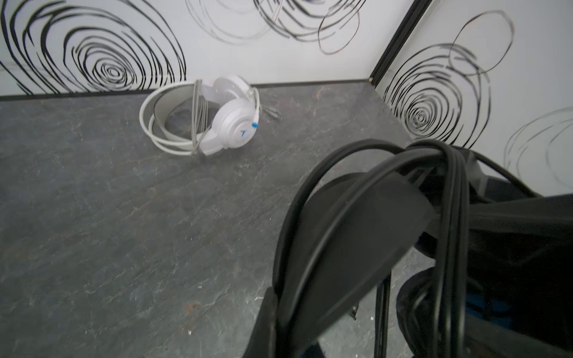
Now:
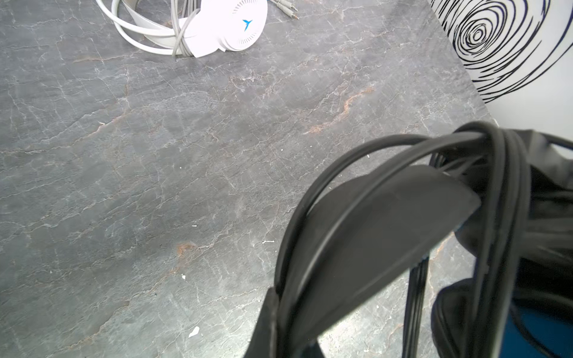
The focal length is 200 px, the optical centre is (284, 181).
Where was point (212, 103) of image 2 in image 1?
[217, 187]
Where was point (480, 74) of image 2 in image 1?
hidden
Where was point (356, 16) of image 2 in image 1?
[325, 112]
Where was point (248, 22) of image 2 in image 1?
[245, 128]
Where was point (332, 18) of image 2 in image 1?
[307, 115]
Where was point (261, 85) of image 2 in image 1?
[254, 169]
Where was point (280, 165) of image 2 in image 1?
[269, 232]
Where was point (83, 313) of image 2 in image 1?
out of view
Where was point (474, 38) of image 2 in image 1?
[419, 120]
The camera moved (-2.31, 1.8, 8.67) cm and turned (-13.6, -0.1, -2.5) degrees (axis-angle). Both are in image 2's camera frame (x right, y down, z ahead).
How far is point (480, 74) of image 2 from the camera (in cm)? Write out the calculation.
Match in image 1: hidden, so can't triangulate
Depth ≈ 48.2 cm
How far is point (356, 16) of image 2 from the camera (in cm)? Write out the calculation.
Match in image 1: (325, 112)
Lens distortion: small, but non-square pixels can throw off triangulation
Depth ≈ 41.4 cm
